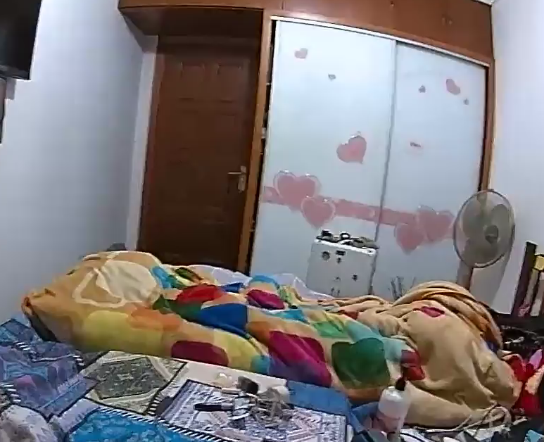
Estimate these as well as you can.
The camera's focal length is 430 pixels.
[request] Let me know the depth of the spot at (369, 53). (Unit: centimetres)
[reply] 267.7 centimetres.
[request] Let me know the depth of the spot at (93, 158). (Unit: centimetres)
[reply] 260.9 centimetres.
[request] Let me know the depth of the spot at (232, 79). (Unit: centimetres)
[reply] 329.3 centimetres.
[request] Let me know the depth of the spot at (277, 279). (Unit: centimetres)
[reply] 168.0 centimetres.
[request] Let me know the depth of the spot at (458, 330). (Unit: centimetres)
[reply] 108.2 centimetres.
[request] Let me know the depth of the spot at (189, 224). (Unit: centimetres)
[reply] 335.4 centimetres.
